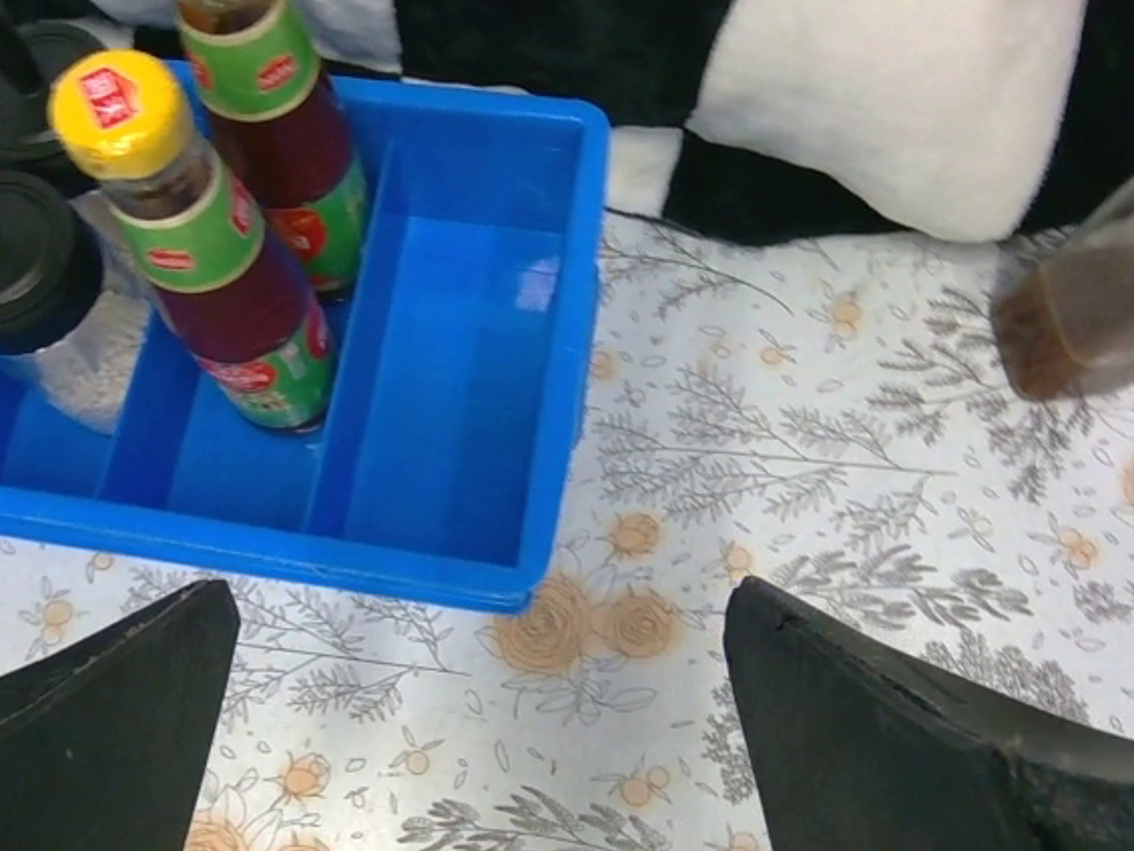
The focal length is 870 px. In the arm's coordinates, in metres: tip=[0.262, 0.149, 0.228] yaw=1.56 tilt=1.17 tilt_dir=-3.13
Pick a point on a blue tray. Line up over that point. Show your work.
Blue tray: pixel (398, 506)
Going straight down, the gripper lands at: (511, 691)
Gap right in the picture ≈ -0.049 m
Gap up in the picture ≈ 0.080 m
Picture right, in the arm's axes = (cos(yaw), sin(yaw)) = (cos(1.56), sin(1.56)) = (0.011, 1.000)
Picture up, in the arm's axes = (-sin(yaw), cos(yaw)) = (-1.000, 0.011)
Move = gap right × picture right + gap up × picture up = -0.049 × (0.011, 1.000) + 0.080 × (-1.000, 0.011) = (-0.081, -0.048) m
Target = tip + move = (0.262, 0.149) + (-0.081, -0.048) = (0.181, 0.101) m
Distance to move = √((-0.081)² + (-0.048)²) = 0.094 m
Lined up before the move (within 0.02 m)? 0.094 ≥ 0.02, so no
